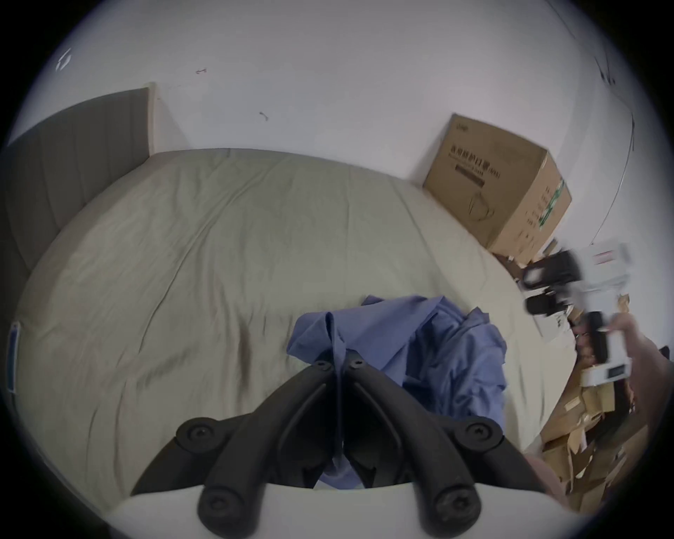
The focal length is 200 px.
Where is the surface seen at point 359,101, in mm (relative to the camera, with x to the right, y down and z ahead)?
(104, -775, 696)

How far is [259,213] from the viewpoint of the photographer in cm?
39.0

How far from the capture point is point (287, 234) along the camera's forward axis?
0.363m

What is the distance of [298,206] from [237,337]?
13.28 inches

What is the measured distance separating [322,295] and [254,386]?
155mm

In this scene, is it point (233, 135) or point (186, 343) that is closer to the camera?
point (186, 343)

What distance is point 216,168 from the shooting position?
0.521 m

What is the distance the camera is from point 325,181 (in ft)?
2.037

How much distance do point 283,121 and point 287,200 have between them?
0.573 m

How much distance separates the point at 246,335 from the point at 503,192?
3.059ft

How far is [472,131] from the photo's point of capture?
669 millimetres

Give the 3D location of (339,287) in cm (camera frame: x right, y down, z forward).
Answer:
(0.3, 2.6, 30.6)

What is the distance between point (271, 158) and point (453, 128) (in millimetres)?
953

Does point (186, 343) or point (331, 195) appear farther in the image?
point (331, 195)

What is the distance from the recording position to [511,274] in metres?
0.589

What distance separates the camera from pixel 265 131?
0.725 meters

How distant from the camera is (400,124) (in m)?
0.799

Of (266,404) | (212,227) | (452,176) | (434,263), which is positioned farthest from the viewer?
(452,176)

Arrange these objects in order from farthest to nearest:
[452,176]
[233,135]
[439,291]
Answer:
[452,176], [233,135], [439,291]

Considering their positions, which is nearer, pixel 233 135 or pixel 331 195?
pixel 331 195

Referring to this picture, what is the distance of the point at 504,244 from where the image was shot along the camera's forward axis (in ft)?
2.139

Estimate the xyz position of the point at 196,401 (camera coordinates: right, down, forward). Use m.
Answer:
(-0.143, 0.133, 0.139)

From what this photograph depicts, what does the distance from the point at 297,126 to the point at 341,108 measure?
217 mm
